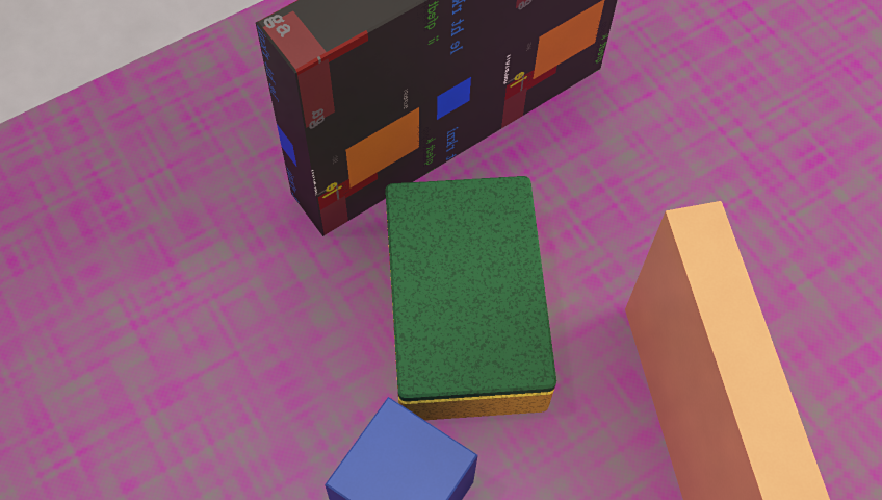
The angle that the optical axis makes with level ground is 64 deg.
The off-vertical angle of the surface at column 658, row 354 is 0 deg.
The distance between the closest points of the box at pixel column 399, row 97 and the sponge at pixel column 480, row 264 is 9 mm.
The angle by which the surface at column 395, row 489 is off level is 0 deg.
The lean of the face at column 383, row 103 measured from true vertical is 0 deg.
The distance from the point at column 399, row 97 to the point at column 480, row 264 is 72 mm.
